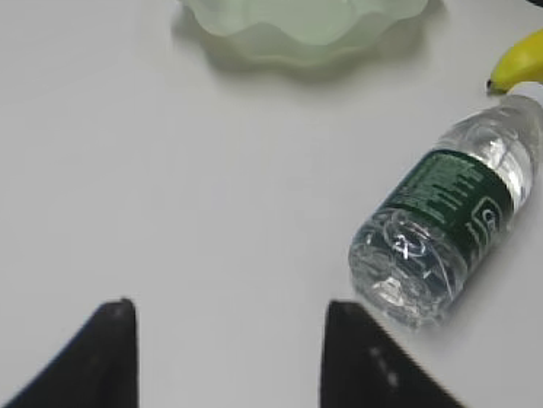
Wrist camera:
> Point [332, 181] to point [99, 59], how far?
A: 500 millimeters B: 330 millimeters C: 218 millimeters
C
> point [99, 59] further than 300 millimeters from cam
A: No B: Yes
B
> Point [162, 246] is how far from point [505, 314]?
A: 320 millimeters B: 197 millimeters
B
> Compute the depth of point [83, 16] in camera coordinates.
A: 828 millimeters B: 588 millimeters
B
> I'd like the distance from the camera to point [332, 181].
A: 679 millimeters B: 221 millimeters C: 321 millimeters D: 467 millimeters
D
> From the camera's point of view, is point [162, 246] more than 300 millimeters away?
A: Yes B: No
A
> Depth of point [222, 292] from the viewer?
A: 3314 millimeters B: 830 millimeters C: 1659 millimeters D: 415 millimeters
D
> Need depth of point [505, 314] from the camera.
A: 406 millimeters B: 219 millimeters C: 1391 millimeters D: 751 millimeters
A
